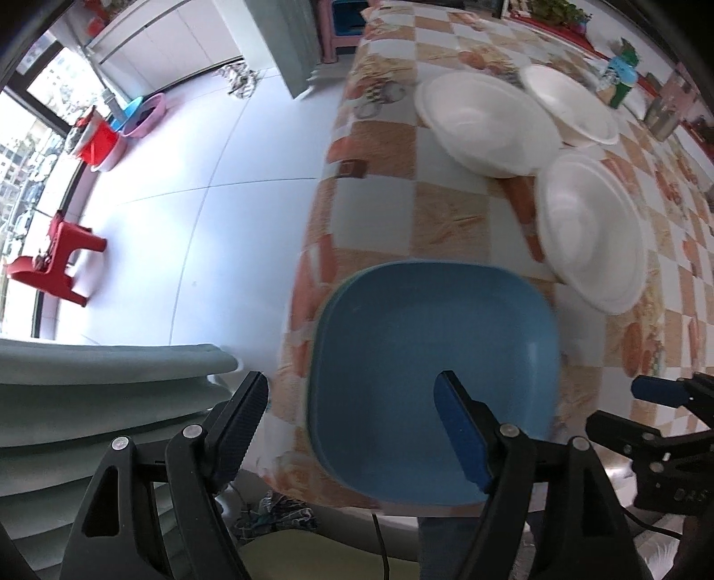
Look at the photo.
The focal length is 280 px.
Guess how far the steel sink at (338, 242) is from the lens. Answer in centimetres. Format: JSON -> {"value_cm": null}
At which pixel can you see the checked tablecloth, and how far away, in centimetres? Format: JSON -> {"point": [451, 214], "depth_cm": 20.0}
Where in the image do you see a blue plate, and how far from the camera (in centimetres)? Format: JSON -> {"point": [428, 374], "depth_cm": 17.0}
